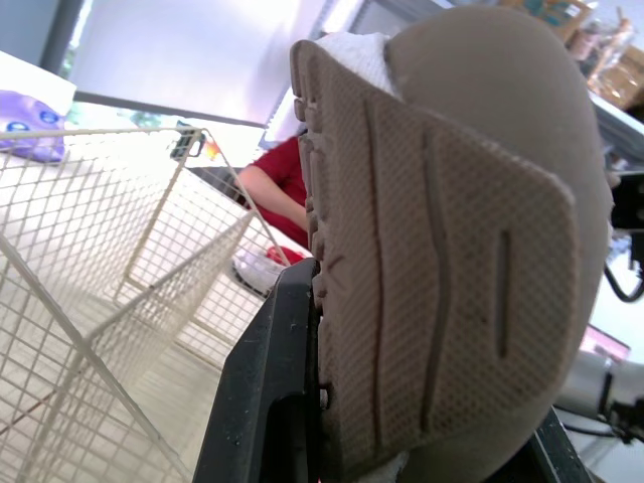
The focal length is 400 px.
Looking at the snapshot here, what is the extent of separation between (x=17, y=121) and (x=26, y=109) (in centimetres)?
1.9

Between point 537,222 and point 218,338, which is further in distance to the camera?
point 218,338

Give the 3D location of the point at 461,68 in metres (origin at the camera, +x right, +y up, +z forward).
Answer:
(0.018, 0.023, 0.052)

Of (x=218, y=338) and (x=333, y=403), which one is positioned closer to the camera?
(x=333, y=403)

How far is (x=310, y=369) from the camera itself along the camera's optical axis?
0.202 ft

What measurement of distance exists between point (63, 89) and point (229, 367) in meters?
0.631

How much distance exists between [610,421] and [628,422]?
0.046 ft

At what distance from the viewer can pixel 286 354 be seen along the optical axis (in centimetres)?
6.2

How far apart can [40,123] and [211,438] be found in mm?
555

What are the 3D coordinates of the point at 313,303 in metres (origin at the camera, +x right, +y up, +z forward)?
(-0.002, -0.011, 0.071)

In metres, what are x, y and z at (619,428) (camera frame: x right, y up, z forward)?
(0.265, -0.169, 0.357)

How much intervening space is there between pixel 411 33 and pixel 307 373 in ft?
0.175

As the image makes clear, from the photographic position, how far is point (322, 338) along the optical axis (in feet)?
0.197

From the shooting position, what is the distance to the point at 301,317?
0.068m

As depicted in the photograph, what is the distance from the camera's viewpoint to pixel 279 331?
66 millimetres

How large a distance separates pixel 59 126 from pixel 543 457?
0.586 m

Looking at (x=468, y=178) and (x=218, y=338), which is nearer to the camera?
(x=468, y=178)

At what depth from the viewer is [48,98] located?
1.717ft

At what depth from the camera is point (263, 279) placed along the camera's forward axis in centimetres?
56.2

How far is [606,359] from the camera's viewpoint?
0.380 m

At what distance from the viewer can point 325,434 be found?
0.060 meters
